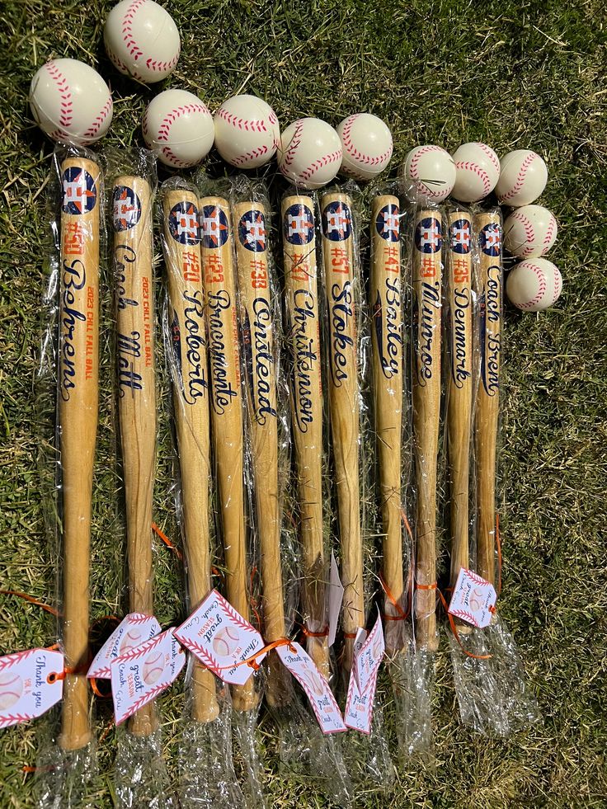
The estimated width of the white baseball located at (71,101) is 2.6 in.
To fit around the paper tag with baseball print located at (144,673), the fingers should spread 1.6 in.
The longest side of the white paper label located at (364,678) is approximately 3.9 in.
